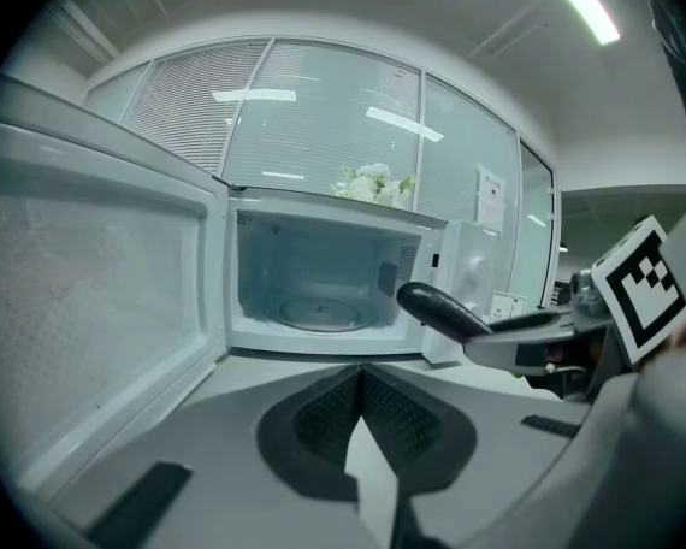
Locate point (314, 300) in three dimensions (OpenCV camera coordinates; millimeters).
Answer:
(-71, 64, 447)

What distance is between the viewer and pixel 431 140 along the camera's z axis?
0.94 m

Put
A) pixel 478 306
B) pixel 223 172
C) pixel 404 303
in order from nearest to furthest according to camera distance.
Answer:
pixel 404 303
pixel 478 306
pixel 223 172

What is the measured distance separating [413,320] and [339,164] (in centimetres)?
90.8

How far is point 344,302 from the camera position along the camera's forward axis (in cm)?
46.8

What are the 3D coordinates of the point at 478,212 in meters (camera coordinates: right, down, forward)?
(0.954, -0.450, 1.058)

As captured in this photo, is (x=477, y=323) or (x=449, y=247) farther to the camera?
(x=449, y=247)

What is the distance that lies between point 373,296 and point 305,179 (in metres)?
0.73

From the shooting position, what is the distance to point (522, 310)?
1.040ft

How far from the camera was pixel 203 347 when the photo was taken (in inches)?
7.45

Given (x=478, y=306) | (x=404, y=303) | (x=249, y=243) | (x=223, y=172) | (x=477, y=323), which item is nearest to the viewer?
(x=477, y=323)

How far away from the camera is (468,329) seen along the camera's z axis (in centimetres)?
15.1

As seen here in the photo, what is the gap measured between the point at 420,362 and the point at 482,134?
172.5 cm

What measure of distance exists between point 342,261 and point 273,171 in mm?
682

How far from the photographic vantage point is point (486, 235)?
0.804ft

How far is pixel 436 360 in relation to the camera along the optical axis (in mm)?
269

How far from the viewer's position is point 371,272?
526 millimetres

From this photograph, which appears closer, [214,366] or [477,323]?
[477,323]

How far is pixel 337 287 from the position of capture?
54.1 cm

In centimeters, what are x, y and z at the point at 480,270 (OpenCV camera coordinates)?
(21.4, -0.7, 23.8)

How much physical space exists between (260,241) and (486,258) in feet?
1.48

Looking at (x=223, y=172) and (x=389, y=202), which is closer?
(x=389, y=202)

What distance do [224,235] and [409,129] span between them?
48.21 inches
